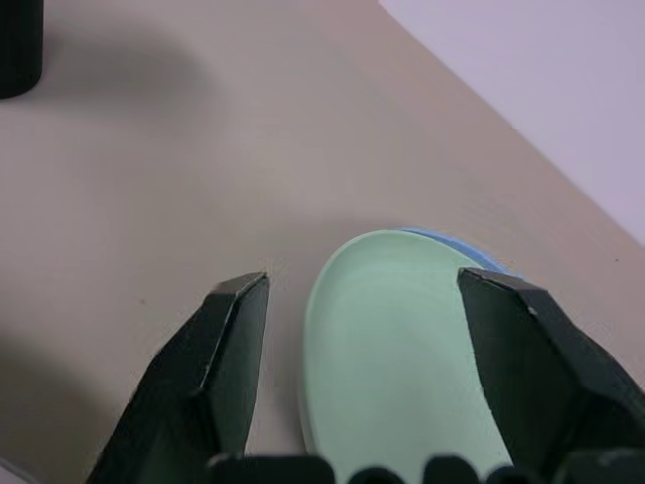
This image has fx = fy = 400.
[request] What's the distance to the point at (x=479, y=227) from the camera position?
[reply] 34.1 cm
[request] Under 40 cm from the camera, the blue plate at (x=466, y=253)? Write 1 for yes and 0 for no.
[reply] 1
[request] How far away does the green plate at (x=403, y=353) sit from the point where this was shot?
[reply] 21.1 cm
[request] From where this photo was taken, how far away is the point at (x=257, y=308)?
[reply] 9.0 cm
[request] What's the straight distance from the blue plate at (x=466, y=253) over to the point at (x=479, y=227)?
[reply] 9.6 cm
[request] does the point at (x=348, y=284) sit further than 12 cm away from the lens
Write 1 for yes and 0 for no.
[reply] 1
